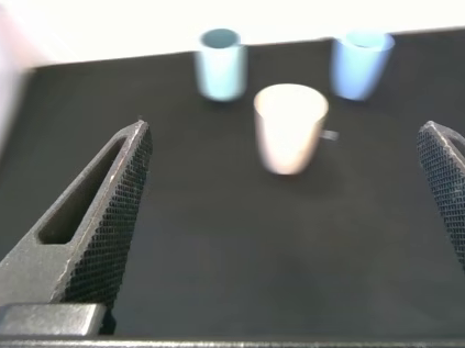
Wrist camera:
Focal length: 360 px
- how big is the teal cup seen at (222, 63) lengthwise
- Looks like 11.6 cm.
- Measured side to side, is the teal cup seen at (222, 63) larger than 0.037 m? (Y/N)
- Y
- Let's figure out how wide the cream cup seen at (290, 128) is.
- 8.1 cm wide.
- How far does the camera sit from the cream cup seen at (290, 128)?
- The cream cup seen at (290, 128) sits about 41.3 cm away.
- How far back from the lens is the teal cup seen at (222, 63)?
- Somewhere near 53.6 cm.
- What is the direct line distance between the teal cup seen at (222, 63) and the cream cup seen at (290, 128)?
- Roughly 18.6 cm.
